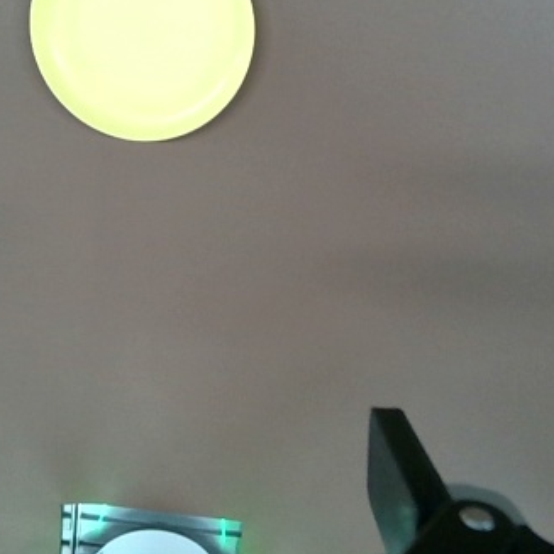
If the end effector travels 60 cm straight along where it's pointed, does it stop short of the bright yellow round plate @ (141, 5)? Write 1 for yes and 0 for no.
0
how much do we shift the wrist sideways to center the fingers on the bright yellow round plate
Left: 6 cm
As seen by the hand camera, should the hand move up or down to line up on the bright yellow round plate?
Up
